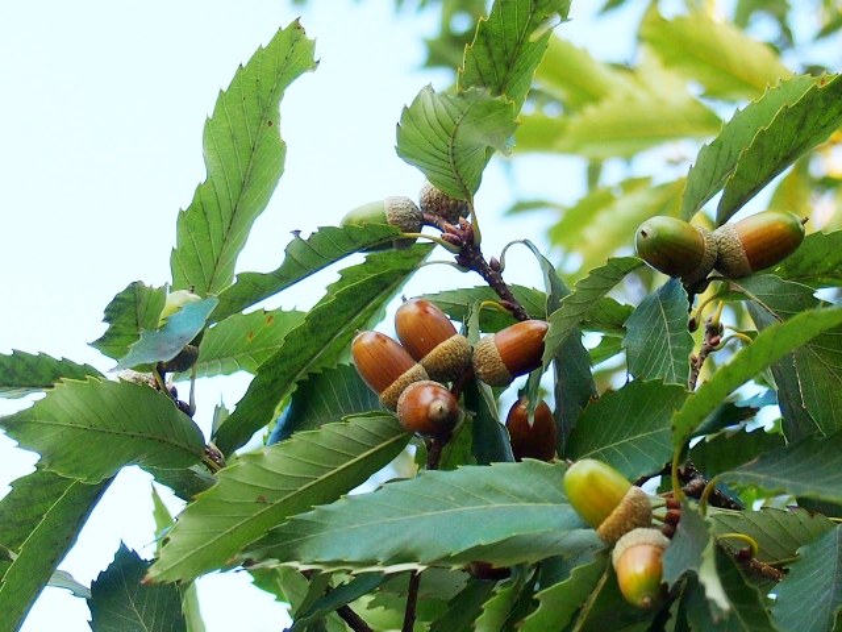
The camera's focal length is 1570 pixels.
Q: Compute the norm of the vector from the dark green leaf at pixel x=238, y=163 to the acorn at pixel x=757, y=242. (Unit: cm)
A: The vector from the dark green leaf at pixel x=238, y=163 to the acorn at pixel x=757, y=242 has a length of 15.3 centimetres.
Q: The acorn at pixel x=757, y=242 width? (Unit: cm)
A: Measured across, the acorn at pixel x=757, y=242 comes to 1.4 centimetres.
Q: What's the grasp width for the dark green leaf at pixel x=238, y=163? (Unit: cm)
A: Measured across, the dark green leaf at pixel x=238, y=163 comes to 2.3 centimetres.
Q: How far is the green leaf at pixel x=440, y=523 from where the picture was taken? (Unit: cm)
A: Measured from the camera, the green leaf at pixel x=440, y=523 is 35.7 centimetres away.
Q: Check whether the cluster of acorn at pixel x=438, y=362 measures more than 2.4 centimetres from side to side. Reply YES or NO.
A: YES
